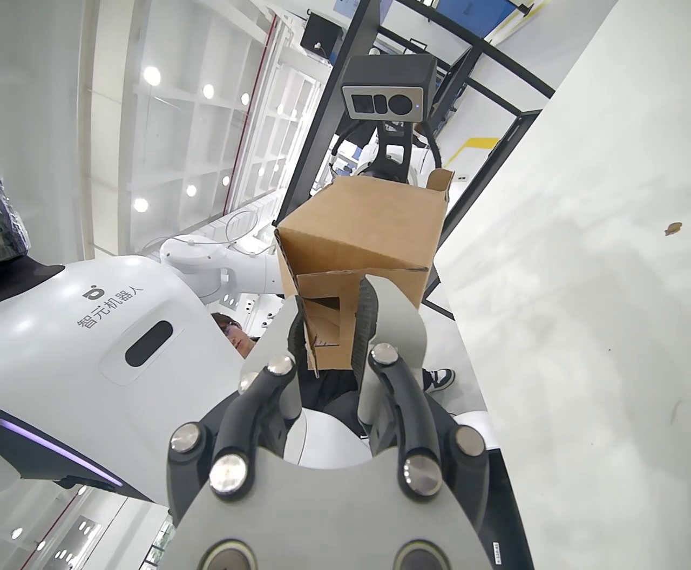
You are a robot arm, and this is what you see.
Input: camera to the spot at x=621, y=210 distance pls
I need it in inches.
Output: roughly 9.9in
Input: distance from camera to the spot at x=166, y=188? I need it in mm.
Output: roughly 3678mm
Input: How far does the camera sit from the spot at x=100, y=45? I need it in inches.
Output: roughly 84.7in
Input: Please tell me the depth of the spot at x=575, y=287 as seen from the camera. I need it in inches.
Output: roughly 10.6in
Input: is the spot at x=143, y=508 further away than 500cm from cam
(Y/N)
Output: N
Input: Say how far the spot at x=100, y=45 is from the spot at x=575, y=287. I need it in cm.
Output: roughly 387.3cm
